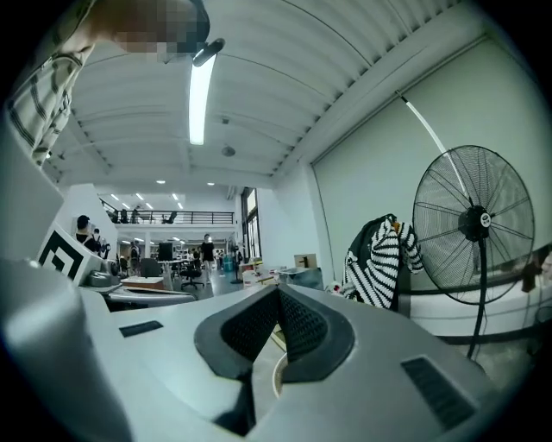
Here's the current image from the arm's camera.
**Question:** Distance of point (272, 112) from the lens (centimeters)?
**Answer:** 149.8 centimeters

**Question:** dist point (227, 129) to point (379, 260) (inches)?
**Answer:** 92.3 inches

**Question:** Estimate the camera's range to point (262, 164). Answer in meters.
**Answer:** 2.607 meters

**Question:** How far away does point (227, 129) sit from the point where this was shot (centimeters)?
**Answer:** 165.2 centimeters

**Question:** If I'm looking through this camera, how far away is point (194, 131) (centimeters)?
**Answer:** 122.3 centimeters

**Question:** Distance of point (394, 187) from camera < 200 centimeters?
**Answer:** yes

